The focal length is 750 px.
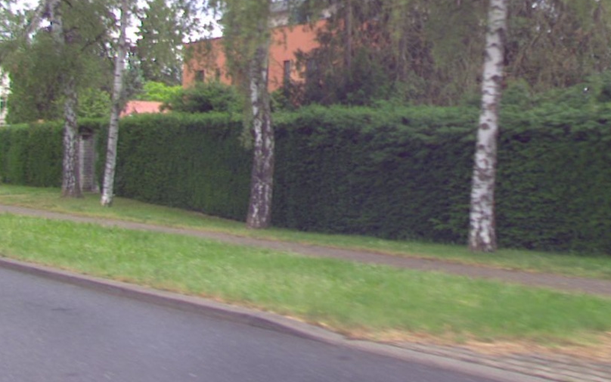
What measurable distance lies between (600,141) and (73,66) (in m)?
15.1

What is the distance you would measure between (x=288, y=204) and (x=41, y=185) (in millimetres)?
16507

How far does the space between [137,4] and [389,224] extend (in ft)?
34.3

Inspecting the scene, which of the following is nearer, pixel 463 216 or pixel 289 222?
pixel 463 216

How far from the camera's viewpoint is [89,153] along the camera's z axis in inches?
1140

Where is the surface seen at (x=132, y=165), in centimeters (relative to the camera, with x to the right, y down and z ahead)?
(-539, -82, 2444)

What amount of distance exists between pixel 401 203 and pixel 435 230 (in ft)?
3.22

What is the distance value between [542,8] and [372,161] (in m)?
12.2

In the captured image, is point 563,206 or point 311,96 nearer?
point 563,206

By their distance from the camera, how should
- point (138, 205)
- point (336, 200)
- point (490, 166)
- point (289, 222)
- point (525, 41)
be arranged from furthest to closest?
point (138, 205)
point (525, 41)
point (289, 222)
point (336, 200)
point (490, 166)

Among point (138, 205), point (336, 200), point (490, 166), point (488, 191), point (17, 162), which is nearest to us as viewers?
point (490, 166)

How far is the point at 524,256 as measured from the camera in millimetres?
12029

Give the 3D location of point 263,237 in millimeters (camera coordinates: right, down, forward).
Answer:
(-743, 820, 14202)

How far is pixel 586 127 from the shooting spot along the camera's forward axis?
12776mm

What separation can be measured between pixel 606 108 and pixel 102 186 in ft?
60.1

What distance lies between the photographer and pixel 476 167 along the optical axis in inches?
568

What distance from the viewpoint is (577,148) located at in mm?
12919

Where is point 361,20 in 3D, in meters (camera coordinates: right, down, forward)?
(1.86, -5.46, 24.49)

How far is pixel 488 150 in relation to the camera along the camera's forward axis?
14148 mm

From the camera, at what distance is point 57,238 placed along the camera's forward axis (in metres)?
12.7

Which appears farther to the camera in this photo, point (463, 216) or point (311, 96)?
point (311, 96)

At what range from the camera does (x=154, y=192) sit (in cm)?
2338

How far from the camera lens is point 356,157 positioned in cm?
1680
